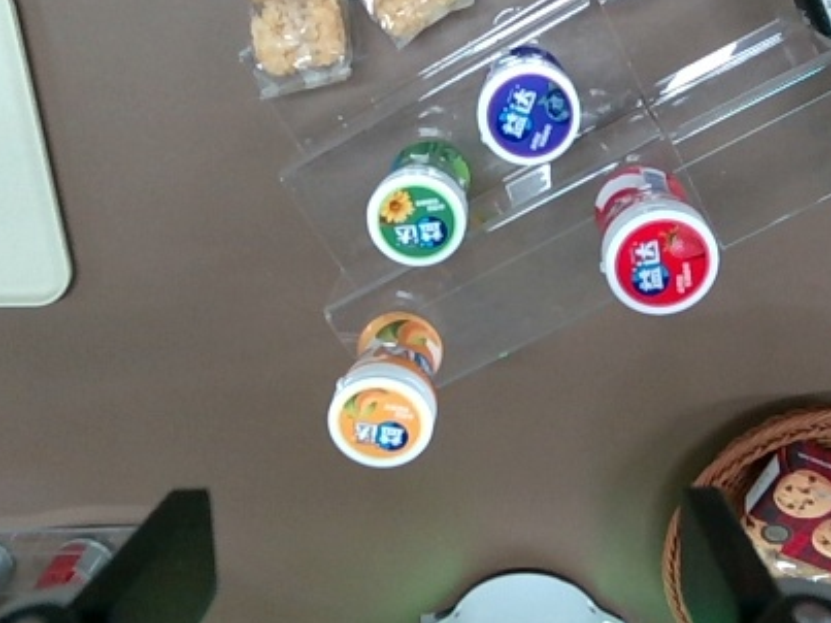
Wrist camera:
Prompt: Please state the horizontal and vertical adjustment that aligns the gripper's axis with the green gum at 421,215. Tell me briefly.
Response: Shift it 37 millimeters left and 20 millimeters up.

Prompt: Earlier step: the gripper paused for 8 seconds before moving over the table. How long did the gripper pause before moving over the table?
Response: It paused for 8 seconds.

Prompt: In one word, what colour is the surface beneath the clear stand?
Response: Brown

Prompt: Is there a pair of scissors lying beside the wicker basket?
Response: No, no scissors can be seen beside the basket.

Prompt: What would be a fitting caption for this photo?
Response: Four colourful round containers with white lids sit on and around a clear tiered stand.

